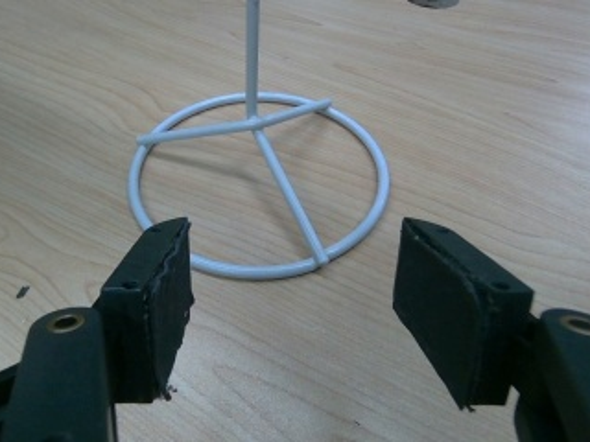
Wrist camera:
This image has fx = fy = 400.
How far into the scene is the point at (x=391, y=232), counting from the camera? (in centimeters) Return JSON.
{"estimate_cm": 19.4}

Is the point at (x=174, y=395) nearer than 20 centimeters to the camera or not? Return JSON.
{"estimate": true}

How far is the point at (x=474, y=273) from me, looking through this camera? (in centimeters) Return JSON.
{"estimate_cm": 7.9}

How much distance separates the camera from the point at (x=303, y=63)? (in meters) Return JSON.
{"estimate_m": 0.289}

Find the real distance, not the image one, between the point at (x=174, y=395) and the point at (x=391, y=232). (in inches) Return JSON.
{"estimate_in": 4.6}

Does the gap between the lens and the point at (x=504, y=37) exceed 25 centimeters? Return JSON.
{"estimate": true}

